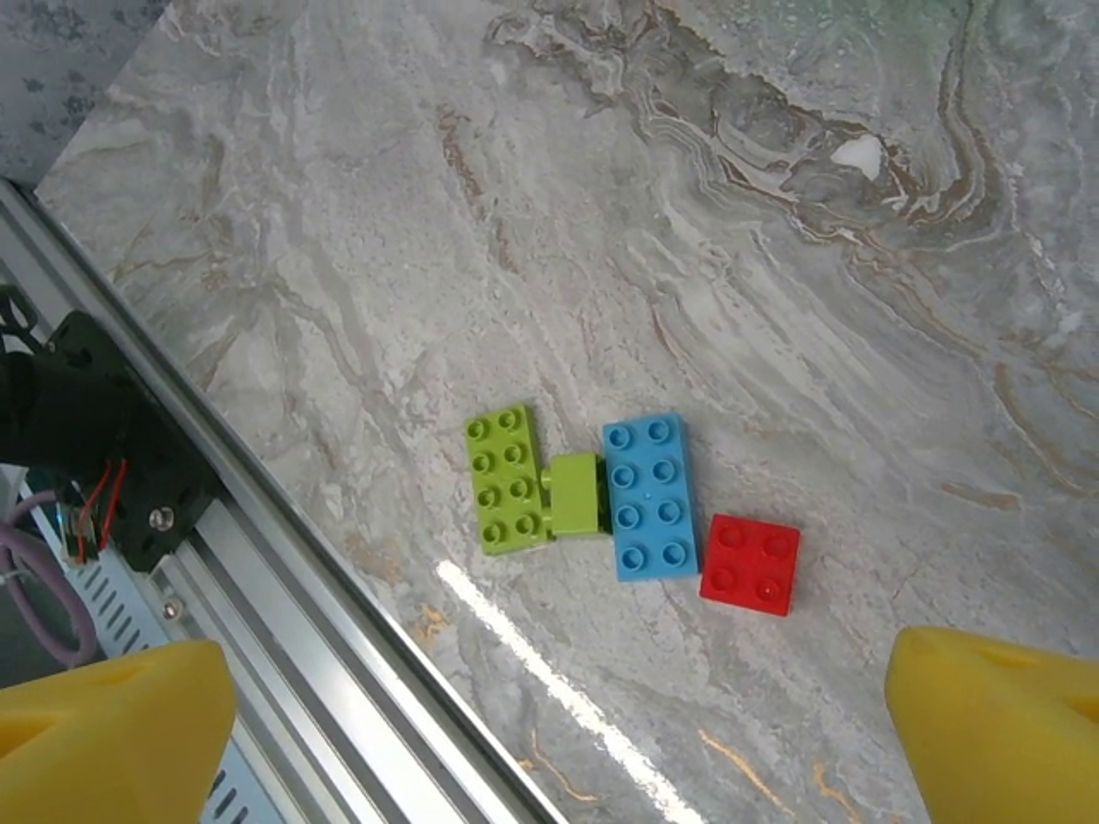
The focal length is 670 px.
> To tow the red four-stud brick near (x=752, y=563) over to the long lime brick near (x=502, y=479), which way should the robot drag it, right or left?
left
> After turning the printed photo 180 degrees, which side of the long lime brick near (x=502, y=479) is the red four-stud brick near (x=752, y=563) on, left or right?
left
